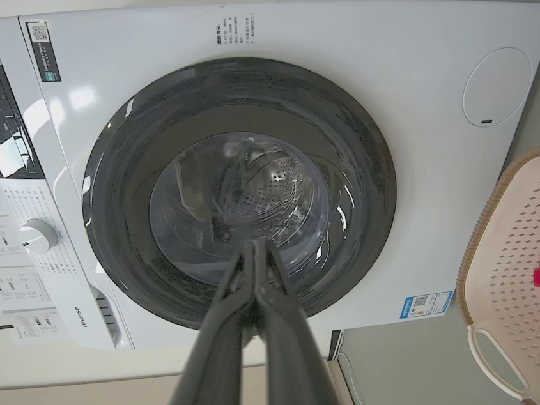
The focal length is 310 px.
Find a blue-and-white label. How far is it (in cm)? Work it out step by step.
Position in the image: (429, 304)
Edge pixels: (402, 308), (449, 301)
Size in pixels = √((449 - 402)² + (308 - 301)²) = 48 px
Actual size ≈ 10.4 cm
Distance = focal length × actual size / size in pixels = 310 × 10.4 / 48 = 67.2 cm
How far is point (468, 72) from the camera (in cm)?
42.8
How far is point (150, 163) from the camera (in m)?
0.458
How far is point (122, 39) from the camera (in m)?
0.385
